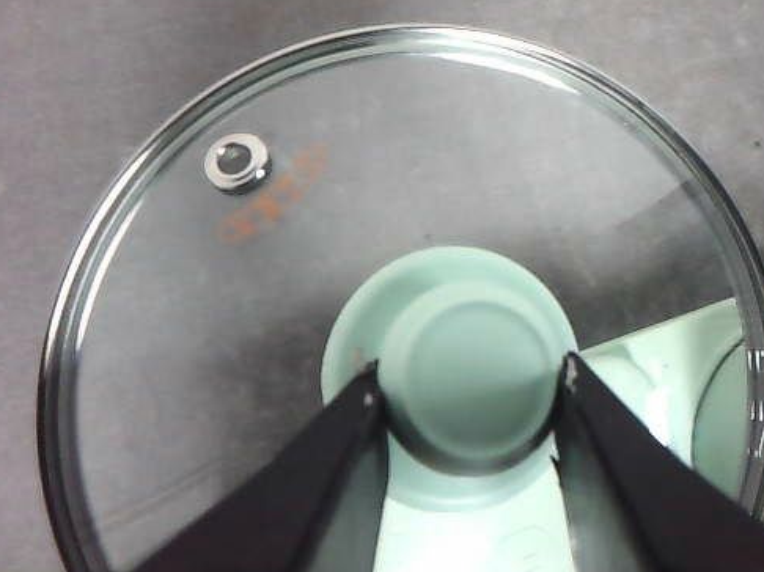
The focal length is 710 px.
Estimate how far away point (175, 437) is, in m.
0.36
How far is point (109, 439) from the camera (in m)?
0.35
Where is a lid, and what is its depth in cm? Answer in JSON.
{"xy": [535, 134], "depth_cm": 42.7}
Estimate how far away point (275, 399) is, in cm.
37.2
